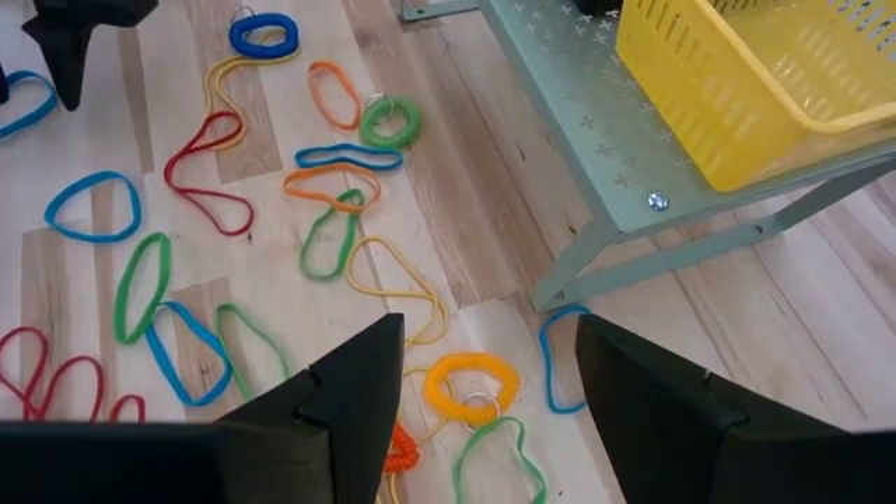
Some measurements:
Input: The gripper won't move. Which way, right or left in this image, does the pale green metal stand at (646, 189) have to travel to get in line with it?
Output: left
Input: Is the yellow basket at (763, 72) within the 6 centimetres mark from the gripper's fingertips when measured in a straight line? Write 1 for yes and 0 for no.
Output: 0
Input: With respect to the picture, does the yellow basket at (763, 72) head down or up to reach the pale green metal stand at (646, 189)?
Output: down
